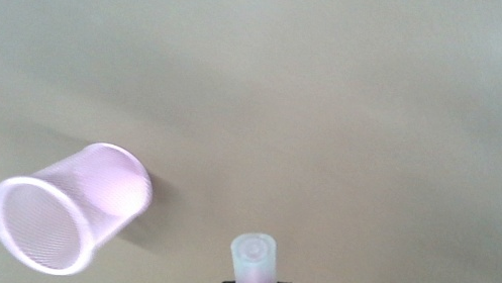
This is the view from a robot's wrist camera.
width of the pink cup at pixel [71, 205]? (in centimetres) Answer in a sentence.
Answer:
It measures about 8.2cm.
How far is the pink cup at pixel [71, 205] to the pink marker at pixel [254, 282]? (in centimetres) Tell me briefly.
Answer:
~22.0cm
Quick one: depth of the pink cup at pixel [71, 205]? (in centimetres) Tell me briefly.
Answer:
About 30.1cm from the camera.
